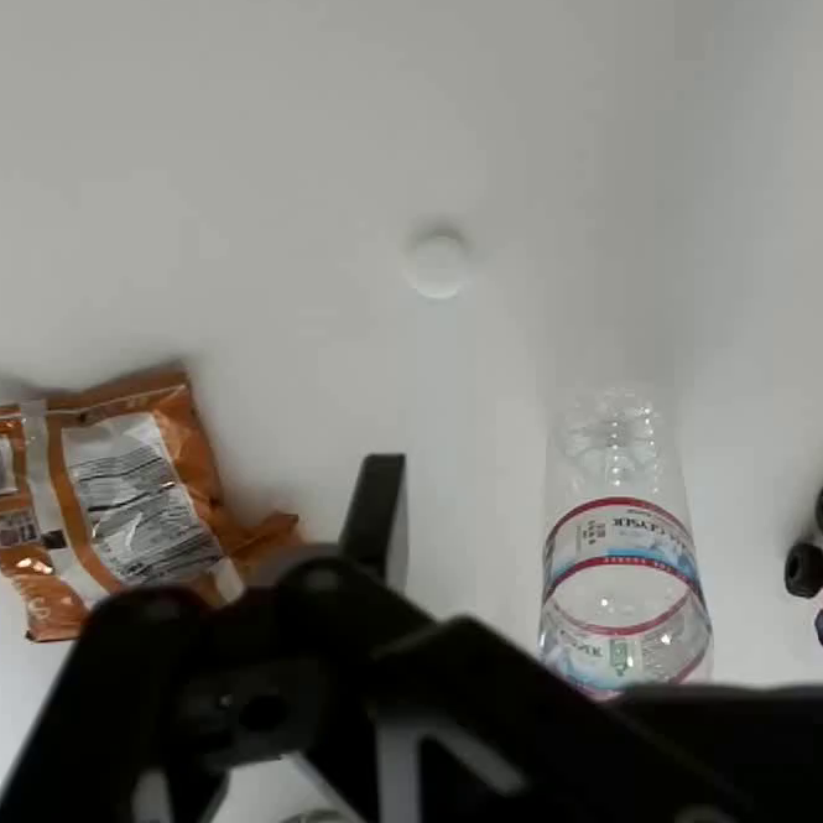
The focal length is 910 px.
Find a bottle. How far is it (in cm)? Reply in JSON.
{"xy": [621, 629], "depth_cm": 31.2}
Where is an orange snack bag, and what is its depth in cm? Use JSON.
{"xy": [77, 468], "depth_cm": 44.1}
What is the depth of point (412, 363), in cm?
43.5
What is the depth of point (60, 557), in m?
0.454
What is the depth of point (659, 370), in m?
0.428
